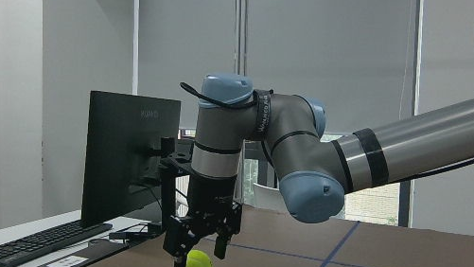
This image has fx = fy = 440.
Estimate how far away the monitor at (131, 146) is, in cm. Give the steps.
Real size ~ 30.9 cm
Edge pixels: (126, 214), (135, 96)
Size in the image = sqrt((135 - 126)**2 + (214 - 96)**2) = 118 px
Distance = focal length * real size / size in the image = 440 * 30.9 / 118 = 115.2 cm
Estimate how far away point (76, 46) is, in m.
2.38
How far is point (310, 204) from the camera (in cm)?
52.9
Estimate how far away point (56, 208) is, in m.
2.31
